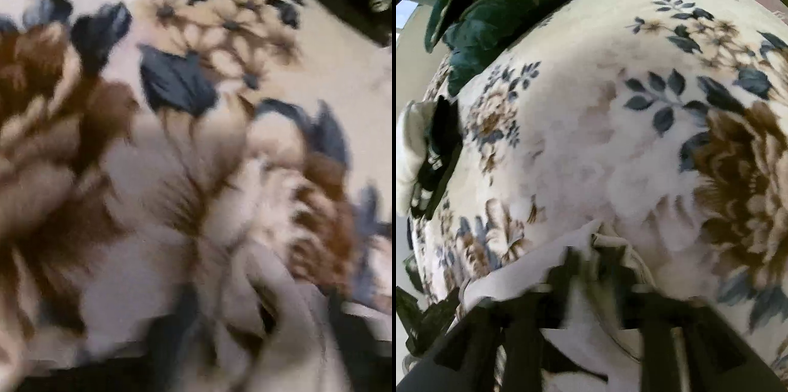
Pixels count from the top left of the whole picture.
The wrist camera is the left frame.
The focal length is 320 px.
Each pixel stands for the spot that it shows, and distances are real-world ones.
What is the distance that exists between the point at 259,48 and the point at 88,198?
140 millimetres

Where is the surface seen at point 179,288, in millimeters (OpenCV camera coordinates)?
(-9, 43, 143)

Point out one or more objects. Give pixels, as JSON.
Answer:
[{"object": "pale garment", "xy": [279, 371]}]

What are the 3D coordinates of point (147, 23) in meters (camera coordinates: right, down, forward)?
(-0.031, -0.096, 0.156)

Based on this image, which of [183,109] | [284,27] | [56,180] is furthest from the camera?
[284,27]

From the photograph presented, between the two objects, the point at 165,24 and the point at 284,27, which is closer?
the point at 165,24

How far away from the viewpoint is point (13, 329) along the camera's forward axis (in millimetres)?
108

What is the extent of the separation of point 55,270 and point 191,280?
0.064 metres

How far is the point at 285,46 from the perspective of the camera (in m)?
0.195

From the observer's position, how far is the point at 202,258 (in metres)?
0.151

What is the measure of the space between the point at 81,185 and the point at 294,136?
5.09 inches

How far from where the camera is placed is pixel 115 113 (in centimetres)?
14.3

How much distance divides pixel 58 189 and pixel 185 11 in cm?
12.6

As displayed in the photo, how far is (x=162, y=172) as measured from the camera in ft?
0.488

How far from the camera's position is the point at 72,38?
0.452ft

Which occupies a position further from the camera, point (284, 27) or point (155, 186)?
point (284, 27)

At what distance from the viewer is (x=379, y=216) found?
213 millimetres

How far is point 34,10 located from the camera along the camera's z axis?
0.427 ft
